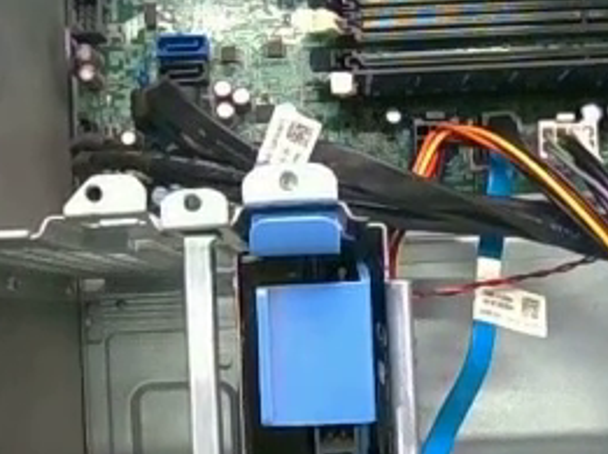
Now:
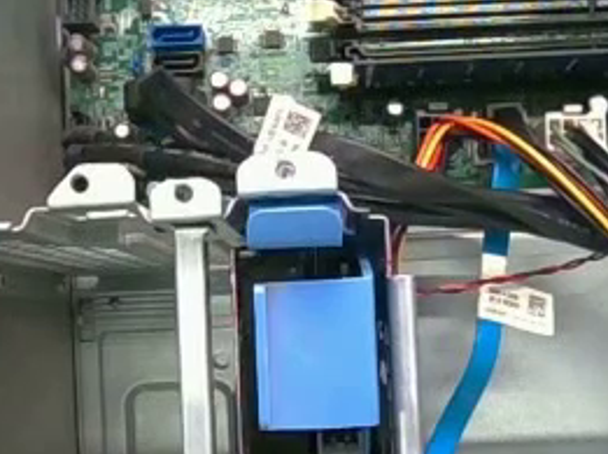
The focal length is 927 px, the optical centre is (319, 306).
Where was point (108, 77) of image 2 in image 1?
[114, 86]
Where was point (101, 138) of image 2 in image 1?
[108, 145]
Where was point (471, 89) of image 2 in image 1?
[467, 98]
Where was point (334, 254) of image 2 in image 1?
[333, 261]
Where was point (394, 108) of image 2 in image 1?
[393, 116]
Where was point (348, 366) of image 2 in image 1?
[346, 366]
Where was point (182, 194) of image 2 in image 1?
[191, 204]
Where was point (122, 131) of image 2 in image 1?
[128, 138]
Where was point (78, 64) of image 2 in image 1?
[85, 73]
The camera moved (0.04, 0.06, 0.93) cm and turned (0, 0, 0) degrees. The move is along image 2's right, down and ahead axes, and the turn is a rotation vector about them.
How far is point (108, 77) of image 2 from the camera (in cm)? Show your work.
In image 1: (114, 86)
Lens distortion: small
With the camera's turn undone = (114, 86) rotated by (0, 0, 0) degrees = (114, 86)
Parallax in y = 86 − 77 = 9 px, too small to triangulate
Estimated depth ≈ 30.3 cm
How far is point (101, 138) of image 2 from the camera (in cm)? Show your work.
In image 1: (108, 145)
Lens distortion: small
With the camera's turn undone = (108, 145) rotated by (0, 0, 0) degrees = (108, 145)
Parallax in x = 108 − 101 = 7 px, too small to triangulate
Estimated depth ≈ 26.7 cm
